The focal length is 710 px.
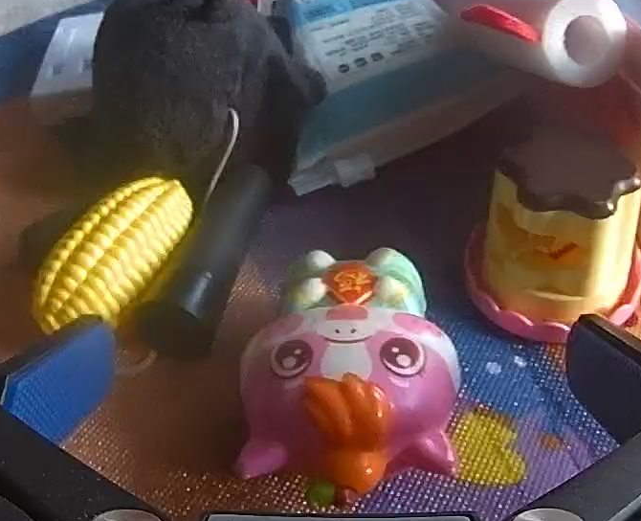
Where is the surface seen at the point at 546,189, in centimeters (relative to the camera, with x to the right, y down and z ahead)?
(5.9, -1.7, 17.9)

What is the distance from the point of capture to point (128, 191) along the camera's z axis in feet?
0.695

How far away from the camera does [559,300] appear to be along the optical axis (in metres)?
0.191

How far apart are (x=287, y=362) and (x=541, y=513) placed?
8.0 centimetres

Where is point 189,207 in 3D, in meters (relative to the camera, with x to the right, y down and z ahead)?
(-0.041, -0.016, 0.225)

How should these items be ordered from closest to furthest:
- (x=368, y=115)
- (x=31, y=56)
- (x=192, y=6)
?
(x=192, y=6) → (x=368, y=115) → (x=31, y=56)

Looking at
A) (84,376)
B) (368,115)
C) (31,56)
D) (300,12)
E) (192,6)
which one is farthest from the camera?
(31,56)

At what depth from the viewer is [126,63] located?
0.736ft

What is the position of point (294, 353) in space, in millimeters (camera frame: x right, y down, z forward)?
(-5, 19, 144)

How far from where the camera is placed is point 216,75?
0.730ft

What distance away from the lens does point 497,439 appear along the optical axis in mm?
174

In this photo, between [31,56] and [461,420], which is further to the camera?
[31,56]

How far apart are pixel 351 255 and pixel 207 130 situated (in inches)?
2.41

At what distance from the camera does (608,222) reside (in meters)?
0.177

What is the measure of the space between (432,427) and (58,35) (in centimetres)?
27.8

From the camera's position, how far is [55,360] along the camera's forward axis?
0.379 ft

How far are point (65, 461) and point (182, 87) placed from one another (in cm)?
16.3

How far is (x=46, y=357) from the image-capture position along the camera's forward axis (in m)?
0.113

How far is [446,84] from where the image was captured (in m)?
0.244

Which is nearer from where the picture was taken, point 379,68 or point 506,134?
point 379,68

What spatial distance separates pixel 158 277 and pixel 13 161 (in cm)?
12.6

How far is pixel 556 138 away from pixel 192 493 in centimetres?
13.8

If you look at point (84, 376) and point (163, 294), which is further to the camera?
point (163, 294)
